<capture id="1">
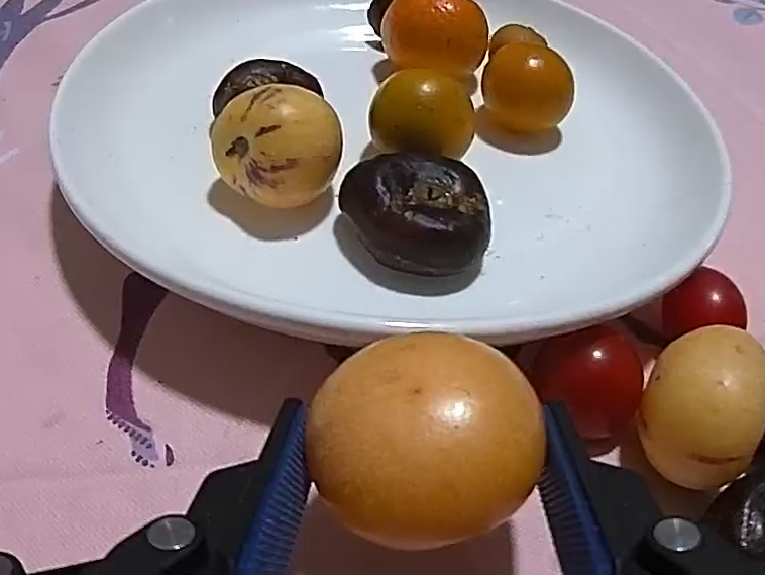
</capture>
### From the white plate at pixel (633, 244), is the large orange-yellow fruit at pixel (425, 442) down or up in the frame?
Down

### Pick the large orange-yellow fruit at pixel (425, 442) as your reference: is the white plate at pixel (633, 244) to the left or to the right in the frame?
Right

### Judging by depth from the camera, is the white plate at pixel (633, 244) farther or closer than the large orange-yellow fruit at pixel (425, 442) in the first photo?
Farther

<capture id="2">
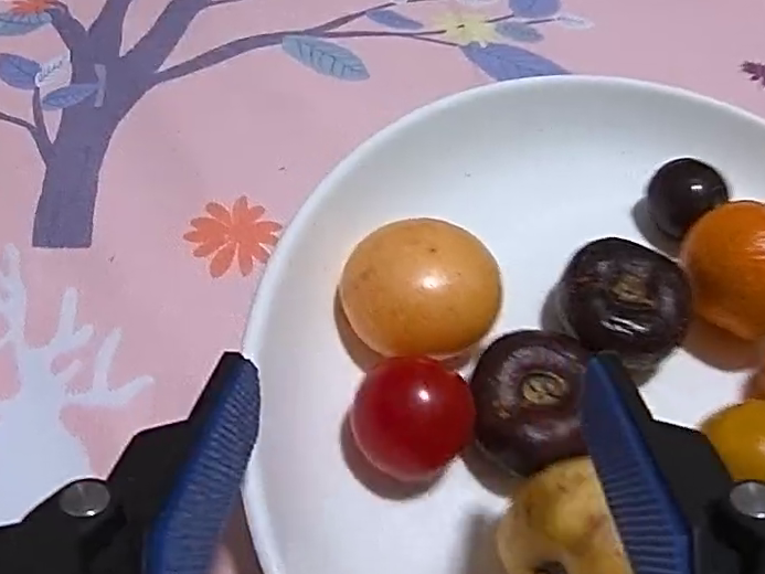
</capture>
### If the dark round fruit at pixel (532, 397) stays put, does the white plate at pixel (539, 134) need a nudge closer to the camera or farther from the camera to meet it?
Closer

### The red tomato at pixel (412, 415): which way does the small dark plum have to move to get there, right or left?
Left

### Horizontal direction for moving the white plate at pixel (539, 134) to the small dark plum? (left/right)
Right

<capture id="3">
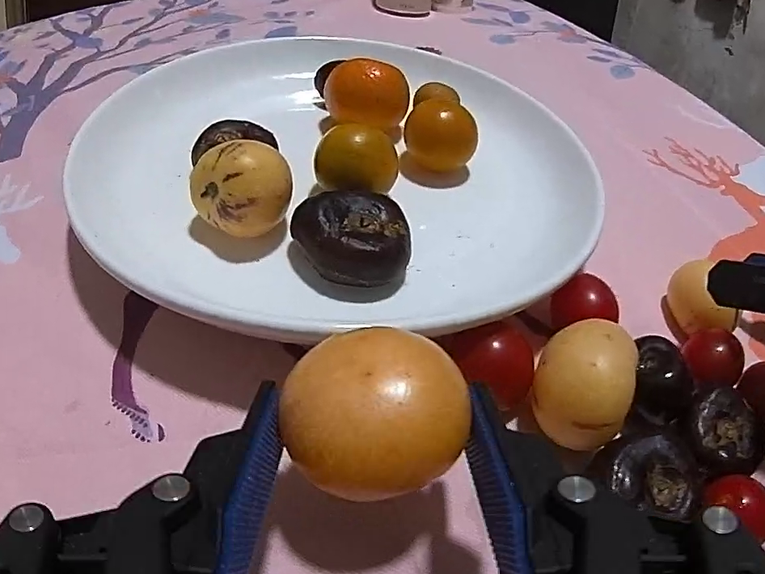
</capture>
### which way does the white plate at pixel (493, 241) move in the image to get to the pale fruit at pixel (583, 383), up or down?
Down

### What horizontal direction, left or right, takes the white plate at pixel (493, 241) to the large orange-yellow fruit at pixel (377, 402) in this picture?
Left

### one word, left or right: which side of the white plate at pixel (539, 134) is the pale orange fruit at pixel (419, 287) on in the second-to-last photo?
Left

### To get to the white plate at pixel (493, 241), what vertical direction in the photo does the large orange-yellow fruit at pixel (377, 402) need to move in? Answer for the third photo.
Up

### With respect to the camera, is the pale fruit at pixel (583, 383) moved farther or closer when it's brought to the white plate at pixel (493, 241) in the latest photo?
Farther

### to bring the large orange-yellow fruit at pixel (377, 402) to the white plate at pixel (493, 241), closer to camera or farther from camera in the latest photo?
Farther

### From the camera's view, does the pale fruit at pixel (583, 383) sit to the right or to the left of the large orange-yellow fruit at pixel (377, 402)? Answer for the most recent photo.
Right

